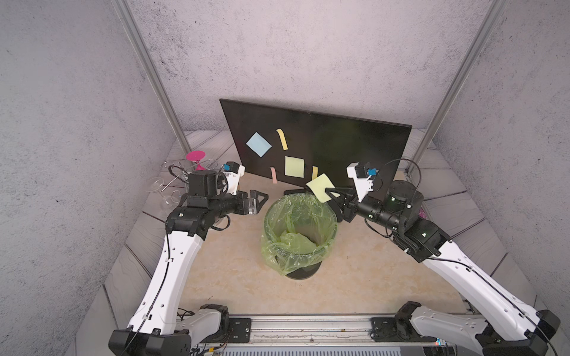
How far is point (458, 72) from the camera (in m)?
0.86
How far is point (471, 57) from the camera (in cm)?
81.3
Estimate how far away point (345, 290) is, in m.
0.84
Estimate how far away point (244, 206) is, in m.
0.61
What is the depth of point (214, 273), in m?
0.88
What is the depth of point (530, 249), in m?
0.65
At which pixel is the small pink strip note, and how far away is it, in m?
(274, 176), 0.932 m
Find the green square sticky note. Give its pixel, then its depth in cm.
(294, 166), 82.9 cm
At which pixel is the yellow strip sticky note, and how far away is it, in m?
(284, 145), 0.772 m
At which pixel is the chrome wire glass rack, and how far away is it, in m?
(172, 182), 0.802 m
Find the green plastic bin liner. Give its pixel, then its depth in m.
(300, 228), 0.883 m
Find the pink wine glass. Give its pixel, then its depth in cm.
(196, 155), 91.0 cm
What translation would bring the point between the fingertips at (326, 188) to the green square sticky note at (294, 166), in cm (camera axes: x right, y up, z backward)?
-8.7, 8.0, -20.4
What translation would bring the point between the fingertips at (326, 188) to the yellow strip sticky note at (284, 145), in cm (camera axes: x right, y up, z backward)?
-12.1, 14.9, -14.8
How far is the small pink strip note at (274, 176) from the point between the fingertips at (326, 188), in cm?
35.4
